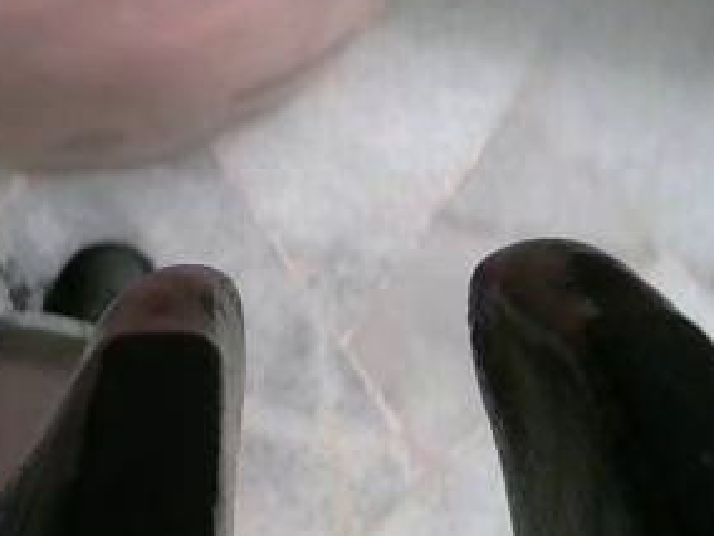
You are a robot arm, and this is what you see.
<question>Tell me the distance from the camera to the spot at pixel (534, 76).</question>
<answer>That's 26.4 inches.</answer>
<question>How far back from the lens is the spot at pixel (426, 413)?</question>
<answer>26.8 inches, roughly.</answer>
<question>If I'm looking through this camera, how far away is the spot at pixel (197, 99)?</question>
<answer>It's 16.6 inches away.</answer>
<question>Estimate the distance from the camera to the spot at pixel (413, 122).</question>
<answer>Around 25.7 inches.</answer>
